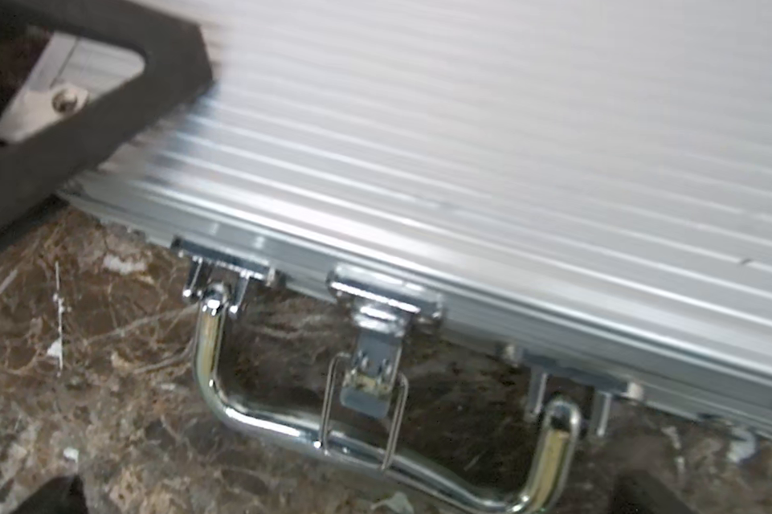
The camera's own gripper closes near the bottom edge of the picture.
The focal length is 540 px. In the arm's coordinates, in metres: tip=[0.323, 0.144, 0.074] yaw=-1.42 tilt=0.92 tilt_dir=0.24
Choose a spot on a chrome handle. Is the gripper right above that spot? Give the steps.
Chrome handle: pixel (304, 431)
Spot straight below the gripper: (376, 493)
Gap right in the image ≈ -0.020 m
Gap up in the image ≈ 0.014 m
Image right, in the arm's axes = (cos(yaw), sin(yaw)) = (cos(-1.42), sin(-1.42)) = (0.150, -0.989)
Image up, in the arm's axes = (-sin(yaw), cos(yaw)) = (0.989, 0.150)
Move = gap right × image right + gap up × image up = -0.020 × (0.150, -0.989) + 0.014 × (0.989, 0.150) = (0.011, 0.022) m
New position = tip + move = (0.323, 0.144) + (0.011, 0.022) = (0.334, 0.166) m
Length of the move = √(0.011² + 0.022²) = 0.025 m
Lined up (within 0.02 m)? 0.025 ≥ 0.02, so no
